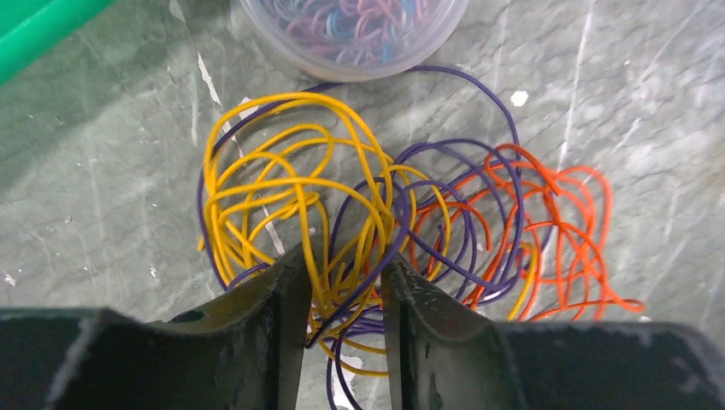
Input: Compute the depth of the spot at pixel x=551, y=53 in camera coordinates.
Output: Estimated at 6 inches.
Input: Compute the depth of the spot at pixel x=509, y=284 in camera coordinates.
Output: Estimated at 7 inches.
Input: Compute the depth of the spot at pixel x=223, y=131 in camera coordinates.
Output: Estimated at 5 inches.
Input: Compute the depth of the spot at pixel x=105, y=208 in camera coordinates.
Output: Estimated at 5 inches.
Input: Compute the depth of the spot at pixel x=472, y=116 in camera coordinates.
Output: Estimated at 6 inches.
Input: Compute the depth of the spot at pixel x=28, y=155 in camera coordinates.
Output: Estimated at 5 inches.
